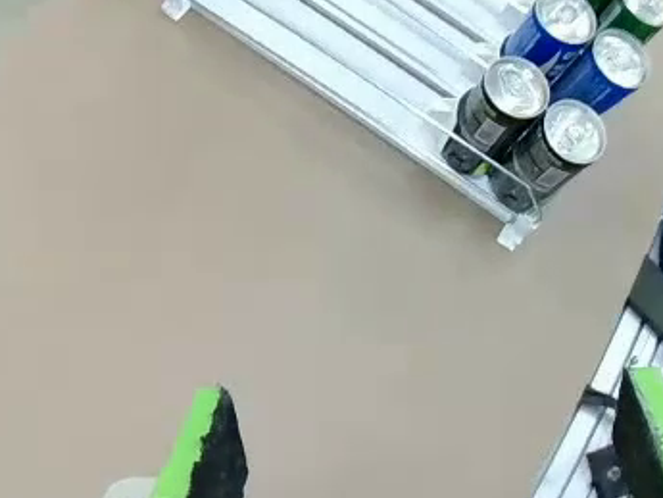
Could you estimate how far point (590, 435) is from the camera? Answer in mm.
705

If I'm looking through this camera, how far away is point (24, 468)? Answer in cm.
48

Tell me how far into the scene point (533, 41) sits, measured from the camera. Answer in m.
0.51

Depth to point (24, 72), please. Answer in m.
0.56

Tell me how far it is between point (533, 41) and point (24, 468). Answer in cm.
51

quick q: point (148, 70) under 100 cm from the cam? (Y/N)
Y

